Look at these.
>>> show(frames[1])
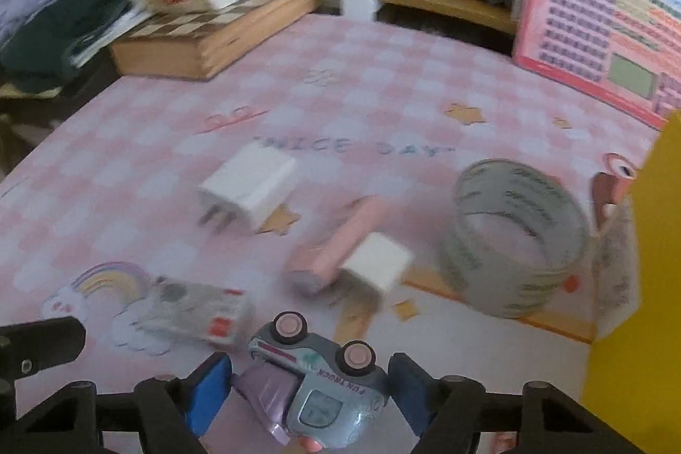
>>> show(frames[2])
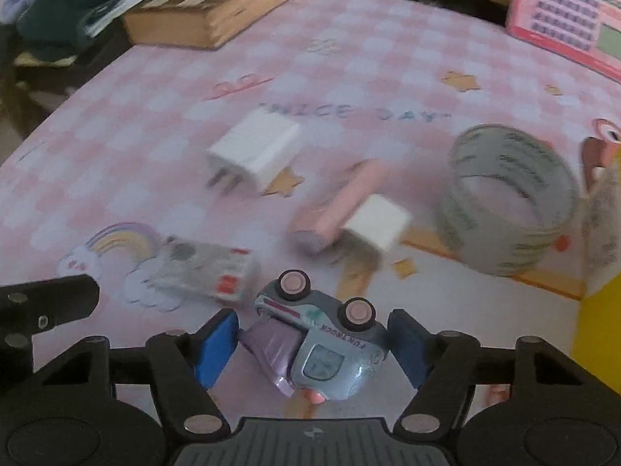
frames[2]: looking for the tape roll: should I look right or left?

Right.

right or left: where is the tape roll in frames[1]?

Right.

